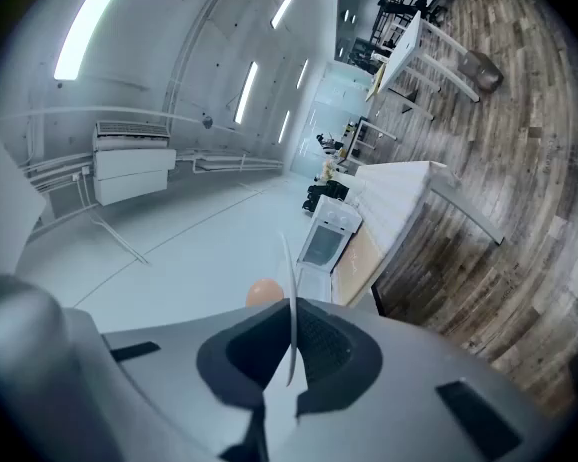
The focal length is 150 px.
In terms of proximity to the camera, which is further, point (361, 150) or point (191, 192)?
point (361, 150)

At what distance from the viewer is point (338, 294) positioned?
2.426 ft

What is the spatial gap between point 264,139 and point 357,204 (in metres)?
5.19

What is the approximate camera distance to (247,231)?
174.0 cm

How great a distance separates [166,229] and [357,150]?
5279 millimetres

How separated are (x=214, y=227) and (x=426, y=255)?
2.08 meters

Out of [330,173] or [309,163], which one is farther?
[309,163]

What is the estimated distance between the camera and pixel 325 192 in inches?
175.05

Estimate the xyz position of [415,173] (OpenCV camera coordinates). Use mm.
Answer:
(450, -203, 419)

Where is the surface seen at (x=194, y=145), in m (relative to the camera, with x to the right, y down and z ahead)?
(-1.922, -1.712, 2.519)

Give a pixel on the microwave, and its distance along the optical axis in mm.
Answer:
[326, 242], 929 mm

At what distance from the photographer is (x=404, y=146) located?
1771 mm

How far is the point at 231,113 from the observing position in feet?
9.79

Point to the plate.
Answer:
(292, 284)

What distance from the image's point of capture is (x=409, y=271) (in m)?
1.12

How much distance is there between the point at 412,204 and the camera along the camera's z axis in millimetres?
411

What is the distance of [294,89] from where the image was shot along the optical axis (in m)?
4.06

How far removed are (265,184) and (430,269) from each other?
148.98 inches

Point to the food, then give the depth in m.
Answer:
[265,292], 0.139 m

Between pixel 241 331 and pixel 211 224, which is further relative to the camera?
pixel 211 224
